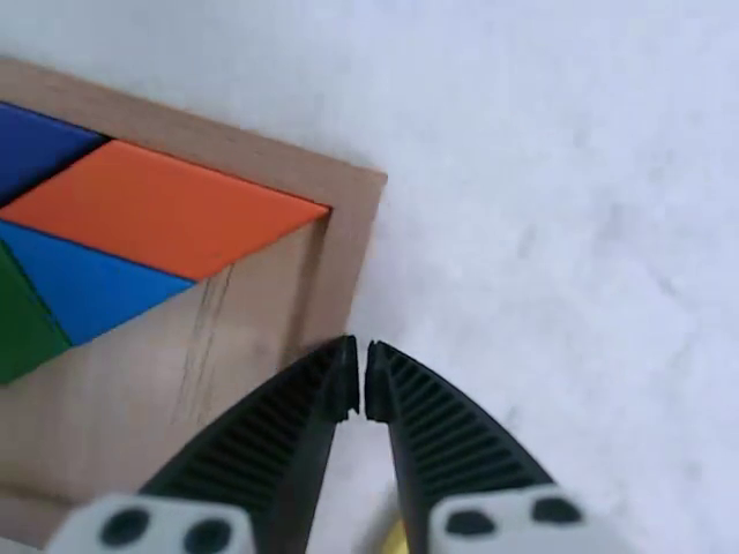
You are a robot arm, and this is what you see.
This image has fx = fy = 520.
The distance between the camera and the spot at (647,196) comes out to 12cm.
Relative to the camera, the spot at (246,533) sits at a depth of 7cm.
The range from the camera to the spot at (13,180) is 12cm.
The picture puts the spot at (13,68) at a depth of 11cm.
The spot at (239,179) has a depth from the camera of 11cm.
